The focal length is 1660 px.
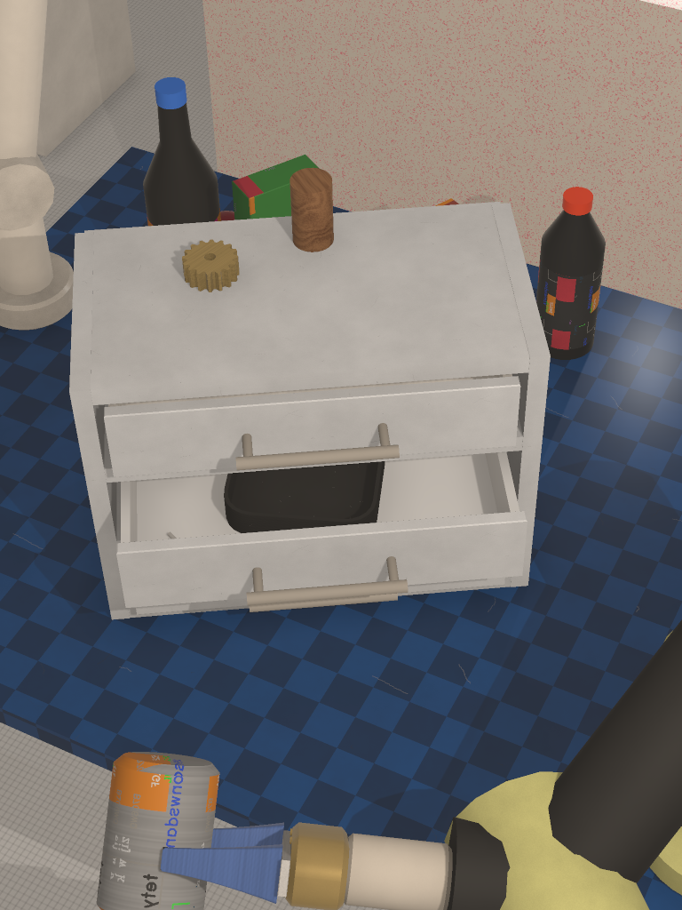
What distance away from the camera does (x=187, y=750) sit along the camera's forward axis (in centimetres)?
143.6

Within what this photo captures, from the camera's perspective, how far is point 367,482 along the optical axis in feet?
4.915

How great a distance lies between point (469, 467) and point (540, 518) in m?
0.139

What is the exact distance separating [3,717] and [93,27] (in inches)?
78.87

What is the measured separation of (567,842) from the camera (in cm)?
109.4

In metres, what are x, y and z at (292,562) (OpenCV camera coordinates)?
(-0.040, 0.089, 1.384)

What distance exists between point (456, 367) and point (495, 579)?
0.263 meters

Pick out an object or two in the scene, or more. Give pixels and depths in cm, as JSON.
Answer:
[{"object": "bottle", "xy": [571, 277], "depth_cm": 169.4}]

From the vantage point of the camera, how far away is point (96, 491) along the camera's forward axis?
1.415 m

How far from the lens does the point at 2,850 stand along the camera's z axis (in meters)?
2.126

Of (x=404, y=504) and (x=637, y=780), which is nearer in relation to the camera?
(x=637, y=780)

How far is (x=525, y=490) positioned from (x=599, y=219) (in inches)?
27.75

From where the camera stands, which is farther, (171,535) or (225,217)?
(225,217)

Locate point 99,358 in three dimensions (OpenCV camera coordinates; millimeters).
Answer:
(-198, -79, 1358)

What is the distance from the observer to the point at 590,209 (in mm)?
1660

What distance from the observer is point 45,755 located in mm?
2225

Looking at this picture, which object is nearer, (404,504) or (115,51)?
(404,504)

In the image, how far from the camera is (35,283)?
1.806 meters
